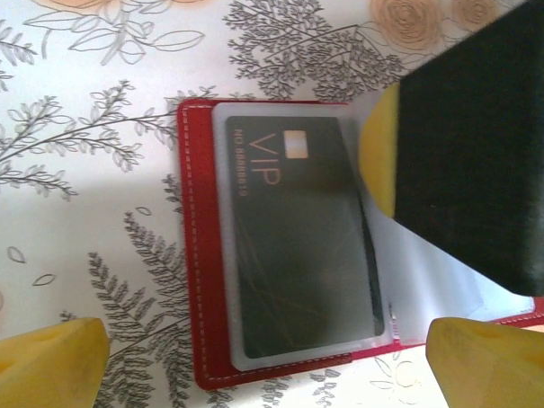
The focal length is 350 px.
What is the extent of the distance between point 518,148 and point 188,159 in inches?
3.91

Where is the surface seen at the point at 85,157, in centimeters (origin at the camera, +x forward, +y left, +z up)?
(12.6, 6.7, 1.7)

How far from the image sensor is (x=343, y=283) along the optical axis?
0.129 m

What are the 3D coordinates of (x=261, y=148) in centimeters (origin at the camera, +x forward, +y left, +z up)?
(13.0, 0.4, 2.0)

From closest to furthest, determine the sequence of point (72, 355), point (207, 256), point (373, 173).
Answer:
1. point (72, 355)
2. point (373, 173)
3. point (207, 256)

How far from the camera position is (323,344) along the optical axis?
4.94 inches

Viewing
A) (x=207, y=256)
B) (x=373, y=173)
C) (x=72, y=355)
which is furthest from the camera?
(x=207, y=256)

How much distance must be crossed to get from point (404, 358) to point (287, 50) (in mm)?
138

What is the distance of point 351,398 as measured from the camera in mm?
134

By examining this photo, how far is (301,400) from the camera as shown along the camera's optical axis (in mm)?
130

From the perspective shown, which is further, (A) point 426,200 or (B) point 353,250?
(B) point 353,250

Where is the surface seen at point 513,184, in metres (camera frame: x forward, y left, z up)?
(0.069, -0.048, 0.004)

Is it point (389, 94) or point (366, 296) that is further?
point (366, 296)

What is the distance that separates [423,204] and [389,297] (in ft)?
0.202

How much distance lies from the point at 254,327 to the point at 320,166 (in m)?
0.063

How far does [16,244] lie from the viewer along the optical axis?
0.383 ft

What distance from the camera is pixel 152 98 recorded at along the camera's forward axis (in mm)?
135

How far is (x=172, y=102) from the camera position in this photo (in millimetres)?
136

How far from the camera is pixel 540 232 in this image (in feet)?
0.219

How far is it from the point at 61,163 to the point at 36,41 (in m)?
0.047

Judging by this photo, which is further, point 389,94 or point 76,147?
point 76,147

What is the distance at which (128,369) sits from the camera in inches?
4.67

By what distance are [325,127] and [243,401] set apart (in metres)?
0.107
